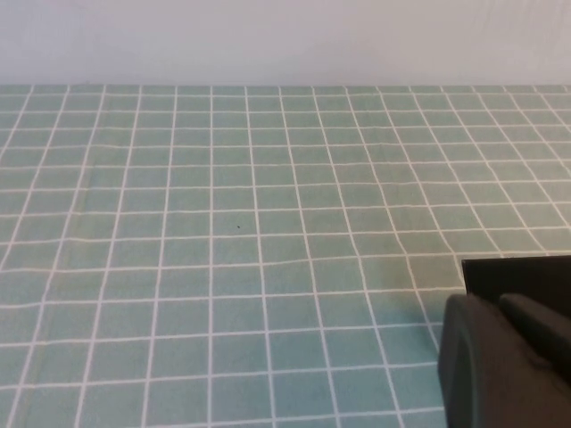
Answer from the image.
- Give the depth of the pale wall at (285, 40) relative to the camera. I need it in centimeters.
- The camera is separated from the pale wall at (285, 40) by 71.2 cm.
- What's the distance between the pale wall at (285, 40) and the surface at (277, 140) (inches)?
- Measured in 3D, the distance from the pale wall at (285, 40) to the surface at (277, 140) is 6.0 in.
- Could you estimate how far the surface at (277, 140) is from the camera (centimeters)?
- The distance between the lens and the surface at (277, 140) is 65.3 cm.
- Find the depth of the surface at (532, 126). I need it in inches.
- The surface at (532, 126) lies at roughly 27.0 in from the camera.
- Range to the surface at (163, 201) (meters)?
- The surface at (163, 201) is at a depth of 0.567 m.
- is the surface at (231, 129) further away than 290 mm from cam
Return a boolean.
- true
